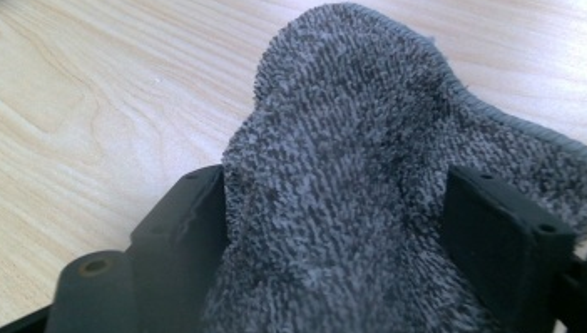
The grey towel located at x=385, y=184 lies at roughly 8.5cm from the camera.
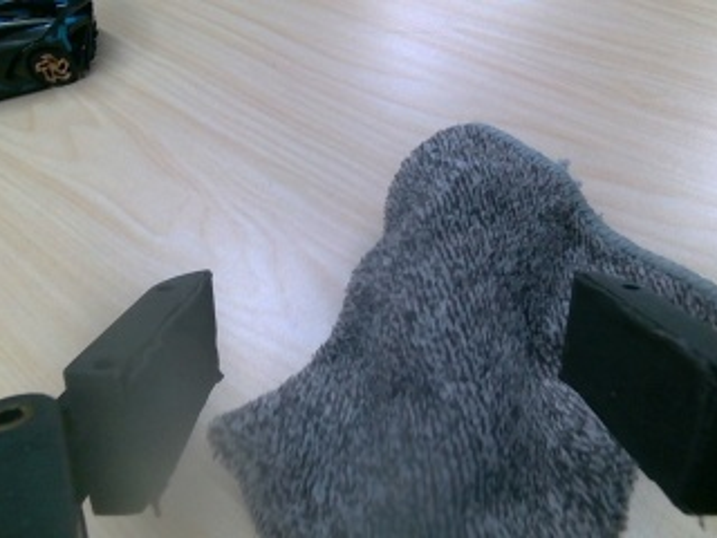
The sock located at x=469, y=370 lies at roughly 12.1cm from the camera.
